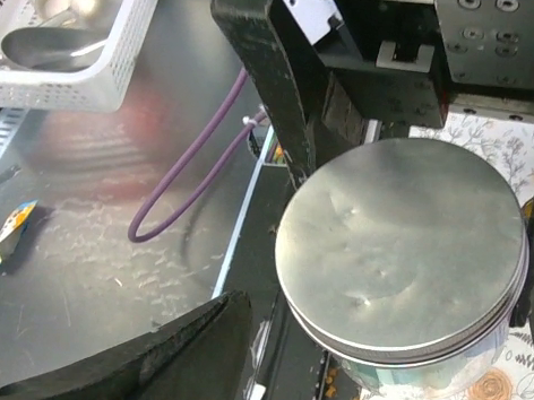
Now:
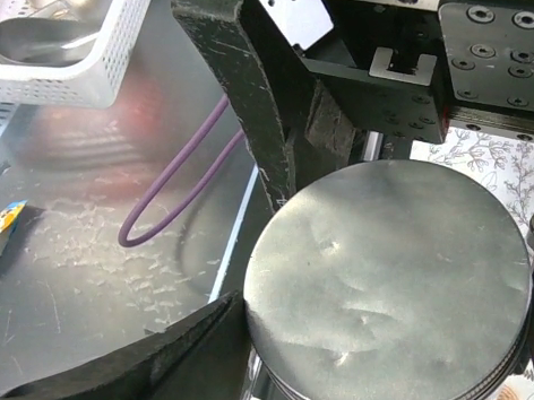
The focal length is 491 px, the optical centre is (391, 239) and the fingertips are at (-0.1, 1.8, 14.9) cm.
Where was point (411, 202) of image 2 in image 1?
[417, 172]
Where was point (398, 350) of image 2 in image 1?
[411, 294]
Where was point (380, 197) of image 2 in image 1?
[390, 169]
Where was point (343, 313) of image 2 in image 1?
[363, 266]
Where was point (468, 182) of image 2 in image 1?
[466, 154]
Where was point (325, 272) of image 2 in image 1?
[345, 234]
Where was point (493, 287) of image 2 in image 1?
[492, 238]
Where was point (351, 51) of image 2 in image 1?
[359, 46]
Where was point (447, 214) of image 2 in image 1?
[449, 180]
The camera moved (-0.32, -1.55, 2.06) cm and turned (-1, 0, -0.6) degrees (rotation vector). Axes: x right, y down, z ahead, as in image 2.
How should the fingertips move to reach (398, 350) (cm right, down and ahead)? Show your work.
Match in image 1: (411, 294)
Lens distortion: small
With the camera's turn undone = (411, 294) rotated by (1, 0, 0.6) degrees = (410, 286)
Shift in y = 286 - 350 = -64 px
Pixels from centre = 286 - 239 = 47 px
Depth = (focal length × move down - pixels from centre × move ahead) / shift = (491 × (-1.55) - 47 × 2.06) / (-64) = (-761.05 - 96.82) / (-64) = -857.87 / (-64) = 13.4 cm
Right of the camera = (x - centre x) × depth / focal length = (398 - 391) × 13.4 / 491 = 0.2 cm
Down from the camera = (y - centre y) × depth / focal length = (350 - 239) × 13.4 / 491 = 3.0 cm
Offset = (right, down, depth) - fingertips = (0.2, 3.0, 13.4) - (-0.1, 1.8, 14.9) = (0.3, 1.2, -1.5) cm
Is that point where the fingertips would close? yes
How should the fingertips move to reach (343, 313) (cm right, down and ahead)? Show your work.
Match in image 1: (363, 266)
Lens distortion: small
With the camera's turn undone = (363, 266) rotated by (1, 0, 0.6) degrees = (363, 257)
Shift in y = 257 - 313 = -56 px
Pixels from centre = 257 - 239 = 18 px
Depth = (focal length × move down - pixels from centre × move ahead) / shift = (491 × (-1.55) - 18 × 2.06) / (-56) = (-761.05 - 37.08) / (-56) = -798.13 / (-56) = 14.3 cm
Right of the camera = (x - centre x) × depth / focal length = (343 - 391) × 14.3 / 491 = -1.4 cm
Down from the camera = (y - centre y) × depth / focal length = (313 - 239) × 14.3 / 491 = 2.2 cm
Offset = (right, down, depth) - fingertips = (-1.4, 2.2, 14.3) - (-0.1, 1.8, 14.9) = (-1.3, 0.4, -0.6) cm
Is that point where the fingertips would close? yes
